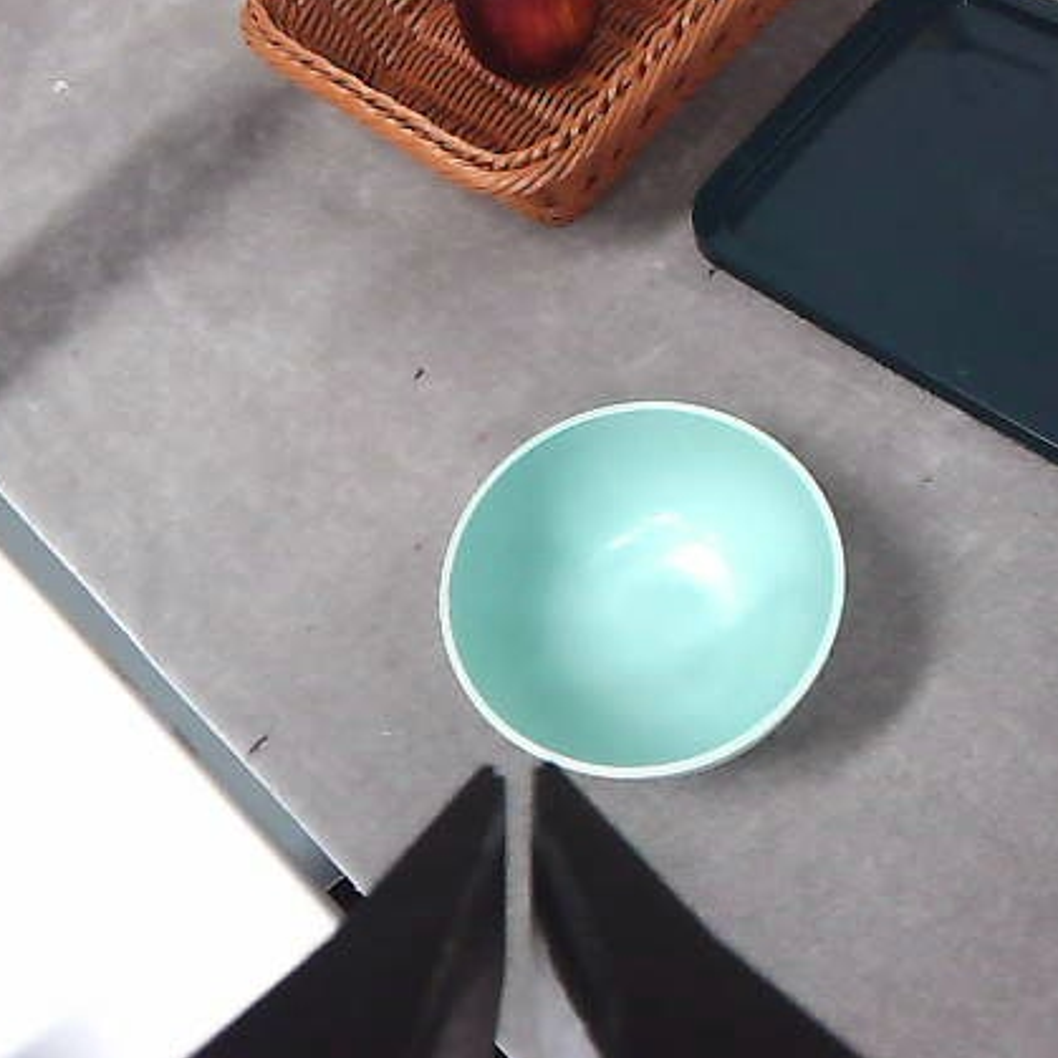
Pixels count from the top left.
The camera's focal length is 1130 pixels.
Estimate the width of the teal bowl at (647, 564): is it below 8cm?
No.
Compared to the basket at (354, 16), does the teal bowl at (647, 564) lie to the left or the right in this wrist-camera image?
Right.
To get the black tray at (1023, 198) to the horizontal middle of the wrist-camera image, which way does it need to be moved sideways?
Left.
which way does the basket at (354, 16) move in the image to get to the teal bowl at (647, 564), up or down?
Down.
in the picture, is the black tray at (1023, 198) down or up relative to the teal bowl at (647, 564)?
Up.
